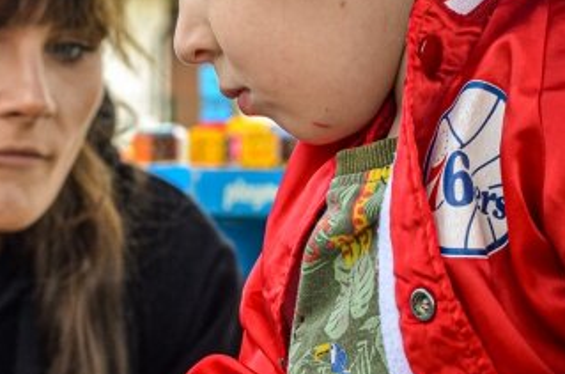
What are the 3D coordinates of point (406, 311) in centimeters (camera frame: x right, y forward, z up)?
(7, 85, -7)

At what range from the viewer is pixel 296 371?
0.98 m

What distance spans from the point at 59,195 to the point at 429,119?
3.54 ft

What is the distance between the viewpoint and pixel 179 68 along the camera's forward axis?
322 inches

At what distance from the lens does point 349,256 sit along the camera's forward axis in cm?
96

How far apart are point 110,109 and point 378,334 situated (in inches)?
47.1

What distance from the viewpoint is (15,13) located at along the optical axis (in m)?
1.64

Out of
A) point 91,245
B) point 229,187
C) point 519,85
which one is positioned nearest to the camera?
point 519,85

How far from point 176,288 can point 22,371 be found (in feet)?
0.87

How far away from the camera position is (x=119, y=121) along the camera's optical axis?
2.07 metres

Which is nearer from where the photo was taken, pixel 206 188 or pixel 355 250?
pixel 355 250

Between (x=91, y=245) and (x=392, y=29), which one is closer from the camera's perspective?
(x=392, y=29)

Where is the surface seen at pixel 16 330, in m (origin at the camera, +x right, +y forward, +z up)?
(-0.34, 1.80, -0.19)

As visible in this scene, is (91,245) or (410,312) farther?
(91,245)

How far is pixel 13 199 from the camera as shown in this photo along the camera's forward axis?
165 cm

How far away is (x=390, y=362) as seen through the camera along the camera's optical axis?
2.84 feet

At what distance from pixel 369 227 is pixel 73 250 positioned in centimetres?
97

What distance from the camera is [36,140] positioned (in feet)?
5.41

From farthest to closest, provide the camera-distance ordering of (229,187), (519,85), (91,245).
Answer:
(229,187) > (91,245) > (519,85)

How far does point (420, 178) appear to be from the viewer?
0.86 meters

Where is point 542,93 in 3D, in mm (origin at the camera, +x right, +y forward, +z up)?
(150, 823, 55)

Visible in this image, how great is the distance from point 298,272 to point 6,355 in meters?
0.85

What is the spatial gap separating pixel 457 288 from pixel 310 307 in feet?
0.56
